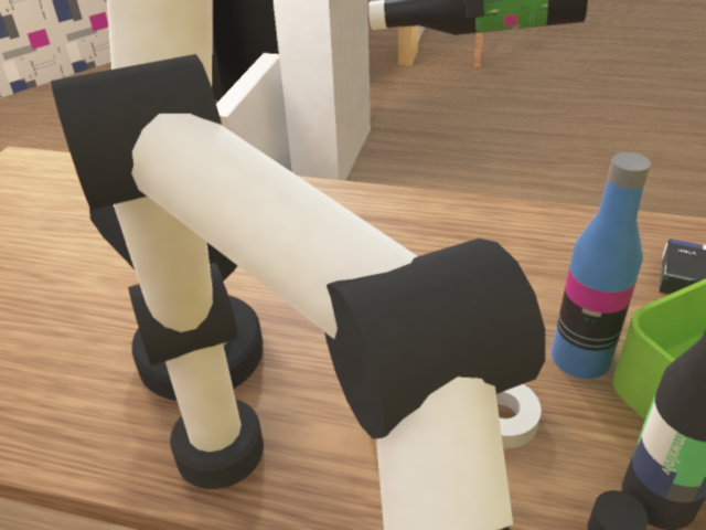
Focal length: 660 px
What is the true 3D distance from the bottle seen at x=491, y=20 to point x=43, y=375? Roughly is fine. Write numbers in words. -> sixty-one centimetres
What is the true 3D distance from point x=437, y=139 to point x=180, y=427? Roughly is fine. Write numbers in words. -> two hundred thirty centimetres
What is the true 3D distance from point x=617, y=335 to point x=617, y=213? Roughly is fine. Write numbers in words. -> fourteen centimetres
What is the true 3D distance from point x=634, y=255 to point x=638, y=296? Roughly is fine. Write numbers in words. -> twenty centimetres
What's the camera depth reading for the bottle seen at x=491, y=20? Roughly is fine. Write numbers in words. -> seventy-one centimetres
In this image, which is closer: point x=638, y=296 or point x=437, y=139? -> point x=638, y=296
